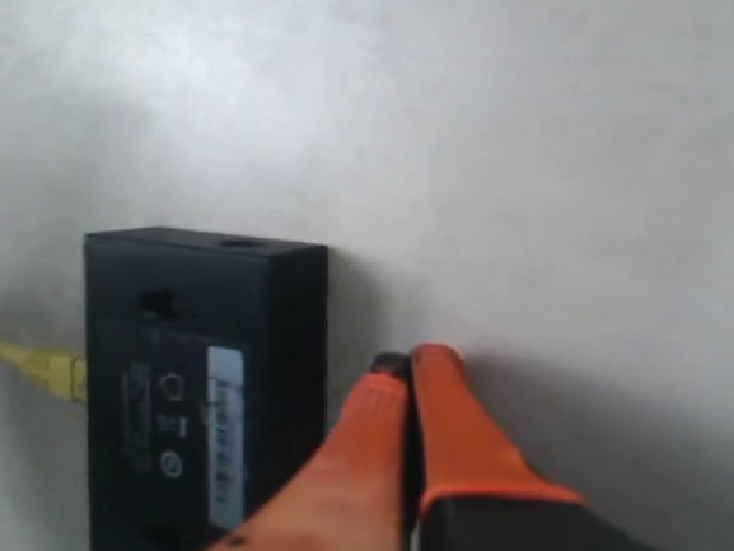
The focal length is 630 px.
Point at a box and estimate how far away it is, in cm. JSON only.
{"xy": [205, 374], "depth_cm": 12.2}
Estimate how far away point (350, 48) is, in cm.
13.5
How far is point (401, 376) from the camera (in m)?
0.104
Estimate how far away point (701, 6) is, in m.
0.107
